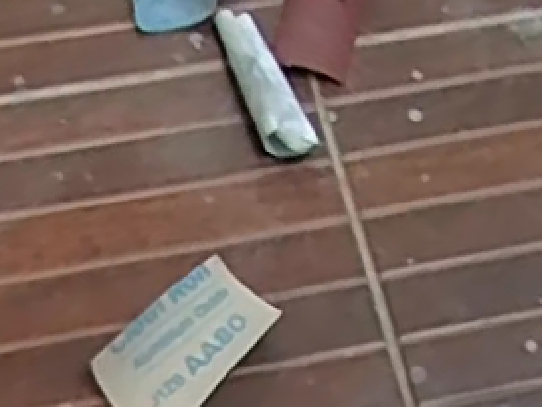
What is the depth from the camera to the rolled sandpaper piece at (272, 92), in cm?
67.2
